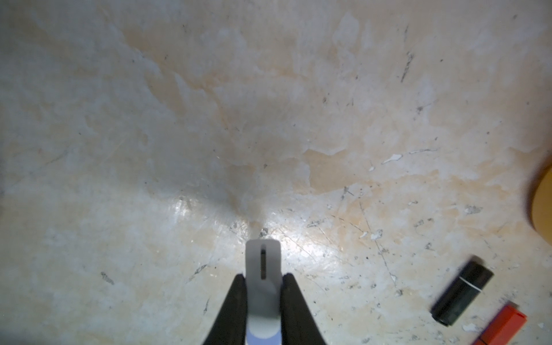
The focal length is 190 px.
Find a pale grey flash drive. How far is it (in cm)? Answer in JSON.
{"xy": [263, 268], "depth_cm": 8.4}
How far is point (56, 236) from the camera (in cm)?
12.8
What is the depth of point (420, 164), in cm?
13.7
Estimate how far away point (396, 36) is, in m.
0.118
